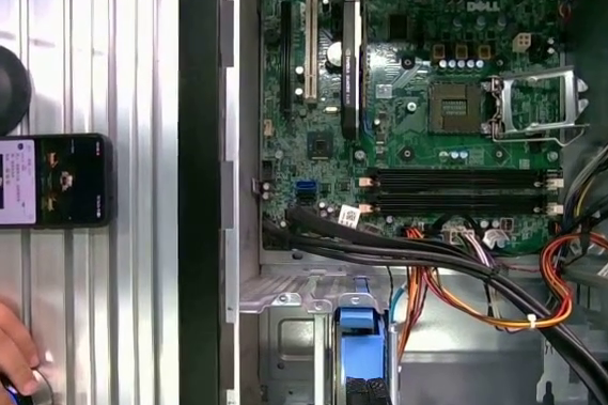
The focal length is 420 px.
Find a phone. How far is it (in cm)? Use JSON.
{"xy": [53, 181], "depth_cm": 35.8}
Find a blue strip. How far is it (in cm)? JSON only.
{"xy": [358, 341], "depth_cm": 20.8}
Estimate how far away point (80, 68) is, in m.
0.369
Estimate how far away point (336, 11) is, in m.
0.339
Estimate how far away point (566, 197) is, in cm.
34.2
